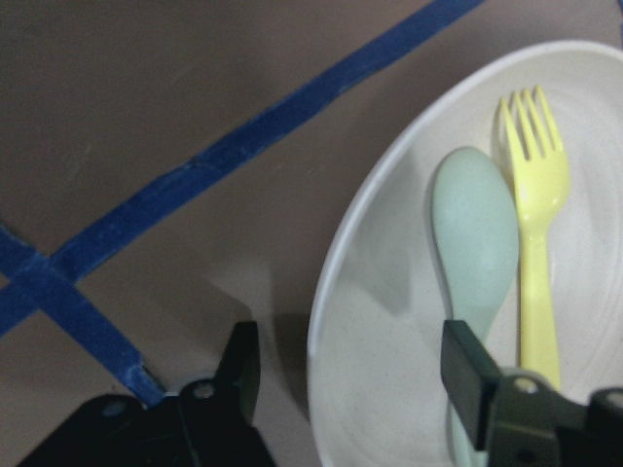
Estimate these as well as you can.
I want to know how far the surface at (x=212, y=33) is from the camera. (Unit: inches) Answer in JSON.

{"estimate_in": 4.9}

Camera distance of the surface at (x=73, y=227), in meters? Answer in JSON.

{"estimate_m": 0.121}

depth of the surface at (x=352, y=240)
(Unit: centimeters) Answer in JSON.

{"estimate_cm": 15.8}

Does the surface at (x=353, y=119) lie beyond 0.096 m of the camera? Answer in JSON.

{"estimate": true}

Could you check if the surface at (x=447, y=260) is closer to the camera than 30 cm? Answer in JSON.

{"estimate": true}

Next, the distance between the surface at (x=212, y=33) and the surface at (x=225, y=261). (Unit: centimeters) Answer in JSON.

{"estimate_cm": 6.6}

